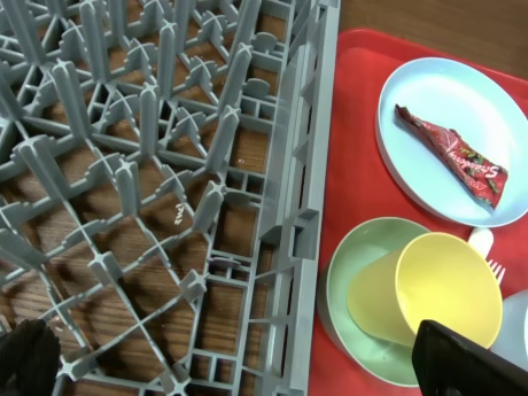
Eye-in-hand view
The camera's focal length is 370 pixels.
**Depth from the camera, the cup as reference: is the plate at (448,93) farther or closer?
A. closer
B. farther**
B

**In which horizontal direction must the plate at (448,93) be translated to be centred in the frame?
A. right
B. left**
B

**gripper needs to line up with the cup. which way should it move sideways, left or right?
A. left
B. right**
B

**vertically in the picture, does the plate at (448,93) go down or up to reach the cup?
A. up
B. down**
B

